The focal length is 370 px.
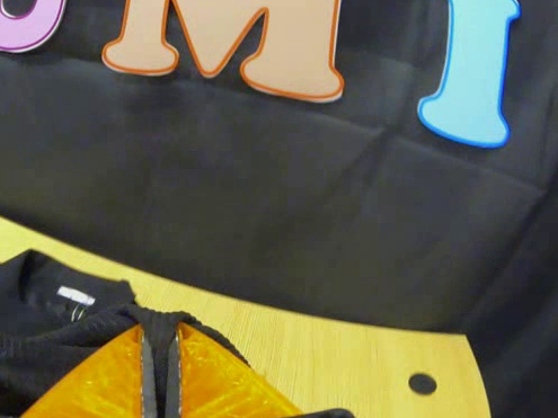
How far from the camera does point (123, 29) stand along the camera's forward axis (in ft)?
1.558

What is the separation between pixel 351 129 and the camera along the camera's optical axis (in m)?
0.560

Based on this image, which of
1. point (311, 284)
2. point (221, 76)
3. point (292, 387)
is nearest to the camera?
point (292, 387)

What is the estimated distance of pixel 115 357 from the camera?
0.340 ft

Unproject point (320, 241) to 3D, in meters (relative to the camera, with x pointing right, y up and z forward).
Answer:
(0.072, -0.060, 0.621)

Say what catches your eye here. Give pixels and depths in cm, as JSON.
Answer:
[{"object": "table", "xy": [343, 373], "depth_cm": 48.5}]

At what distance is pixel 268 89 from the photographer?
526mm

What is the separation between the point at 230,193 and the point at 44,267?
32.2 cm

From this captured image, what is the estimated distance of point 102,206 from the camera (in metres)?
0.582

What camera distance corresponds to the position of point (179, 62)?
1.649 feet

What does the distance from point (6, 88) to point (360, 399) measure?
800 mm

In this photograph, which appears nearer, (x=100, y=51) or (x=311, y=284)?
(x=100, y=51)

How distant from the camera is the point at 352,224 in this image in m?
0.613

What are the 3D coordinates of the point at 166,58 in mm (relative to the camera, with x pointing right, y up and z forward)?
(-155, 259, 499)

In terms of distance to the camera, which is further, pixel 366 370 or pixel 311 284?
pixel 311 284

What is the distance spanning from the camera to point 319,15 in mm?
495

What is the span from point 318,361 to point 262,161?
1.134ft

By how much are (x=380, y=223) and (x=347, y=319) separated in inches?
8.60
